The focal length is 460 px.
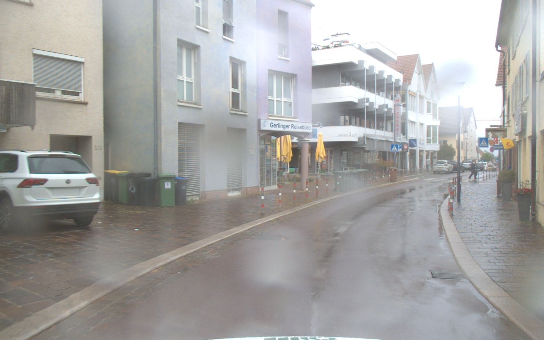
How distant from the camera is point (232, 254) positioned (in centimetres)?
781

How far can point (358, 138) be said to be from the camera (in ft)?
143

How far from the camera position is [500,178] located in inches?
778

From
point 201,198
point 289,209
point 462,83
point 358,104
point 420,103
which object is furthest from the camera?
point 420,103

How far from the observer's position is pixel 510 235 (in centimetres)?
983

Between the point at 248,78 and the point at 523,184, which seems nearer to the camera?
the point at 523,184

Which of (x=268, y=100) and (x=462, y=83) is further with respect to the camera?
(x=268, y=100)

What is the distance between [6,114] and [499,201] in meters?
17.7

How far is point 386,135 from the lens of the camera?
51437mm

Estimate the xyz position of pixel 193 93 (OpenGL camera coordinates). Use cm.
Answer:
(-317, 269, -1747)

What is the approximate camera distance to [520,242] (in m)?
8.84

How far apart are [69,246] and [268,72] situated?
564 inches

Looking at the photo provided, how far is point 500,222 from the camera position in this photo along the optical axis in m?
12.1

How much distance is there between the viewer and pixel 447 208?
54.8 ft

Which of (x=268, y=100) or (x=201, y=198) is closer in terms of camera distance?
(x=201, y=198)

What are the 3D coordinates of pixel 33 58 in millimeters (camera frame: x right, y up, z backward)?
(-7672, 3279, -14422)

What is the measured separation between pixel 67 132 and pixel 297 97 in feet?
38.2

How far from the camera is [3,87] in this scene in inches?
475

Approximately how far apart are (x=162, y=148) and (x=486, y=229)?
10.3m

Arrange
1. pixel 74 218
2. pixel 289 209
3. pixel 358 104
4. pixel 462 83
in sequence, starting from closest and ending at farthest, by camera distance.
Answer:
pixel 74 218
pixel 289 209
pixel 462 83
pixel 358 104

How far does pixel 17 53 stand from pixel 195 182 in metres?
7.09

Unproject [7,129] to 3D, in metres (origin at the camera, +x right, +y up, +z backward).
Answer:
(-7.30, 0.96, -12.42)

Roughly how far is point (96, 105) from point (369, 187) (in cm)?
1721
